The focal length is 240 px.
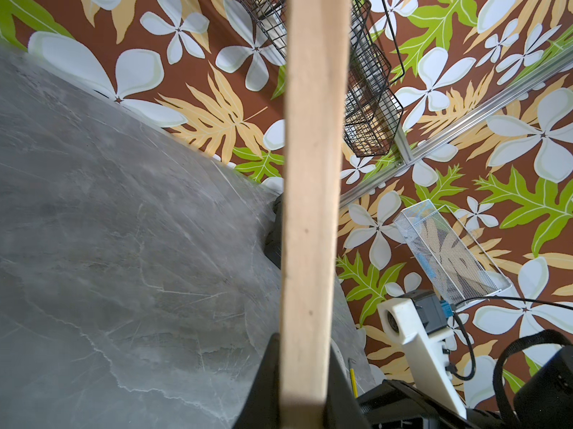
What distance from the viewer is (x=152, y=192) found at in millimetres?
398

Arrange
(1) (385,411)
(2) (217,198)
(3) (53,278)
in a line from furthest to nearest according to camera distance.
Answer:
(2) (217,198) → (3) (53,278) → (1) (385,411)

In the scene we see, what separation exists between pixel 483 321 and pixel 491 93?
0.619m

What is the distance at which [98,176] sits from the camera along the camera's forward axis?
1.117 feet

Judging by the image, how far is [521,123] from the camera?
26.23 inches

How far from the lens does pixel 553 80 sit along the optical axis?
648 mm

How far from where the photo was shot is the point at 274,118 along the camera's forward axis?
1.880 feet

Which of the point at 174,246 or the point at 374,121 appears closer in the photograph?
the point at 174,246

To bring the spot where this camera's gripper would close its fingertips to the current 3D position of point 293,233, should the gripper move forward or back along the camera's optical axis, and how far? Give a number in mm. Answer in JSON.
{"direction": "back", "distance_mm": 43}

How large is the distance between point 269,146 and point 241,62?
0.213 meters

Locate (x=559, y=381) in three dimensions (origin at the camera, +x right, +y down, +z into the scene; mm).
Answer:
(192, 110, 160)

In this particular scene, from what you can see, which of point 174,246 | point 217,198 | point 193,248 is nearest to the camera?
point 174,246

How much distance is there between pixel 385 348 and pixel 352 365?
17.3cm

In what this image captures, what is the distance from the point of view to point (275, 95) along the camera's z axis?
0.525 meters

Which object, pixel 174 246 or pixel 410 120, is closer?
pixel 174 246

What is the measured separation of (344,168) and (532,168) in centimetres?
50.7

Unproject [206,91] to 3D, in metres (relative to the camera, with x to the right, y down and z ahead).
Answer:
(-0.158, -0.229, 0.482)

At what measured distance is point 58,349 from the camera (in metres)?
0.233

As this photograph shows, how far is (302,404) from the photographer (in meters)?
0.063

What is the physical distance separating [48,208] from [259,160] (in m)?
0.456

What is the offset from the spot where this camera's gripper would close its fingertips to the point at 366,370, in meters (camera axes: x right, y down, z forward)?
(0.221, 0.362, 0.574)

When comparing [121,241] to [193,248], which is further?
[193,248]

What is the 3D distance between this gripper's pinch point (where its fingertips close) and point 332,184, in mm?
72

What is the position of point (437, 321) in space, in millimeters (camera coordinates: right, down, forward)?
(130, 86, 201)

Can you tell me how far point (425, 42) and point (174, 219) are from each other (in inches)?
24.12

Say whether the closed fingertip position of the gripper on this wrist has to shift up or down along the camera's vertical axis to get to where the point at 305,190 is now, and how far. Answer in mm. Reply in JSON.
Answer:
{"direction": "up", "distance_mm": 54}

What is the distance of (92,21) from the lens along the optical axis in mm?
360
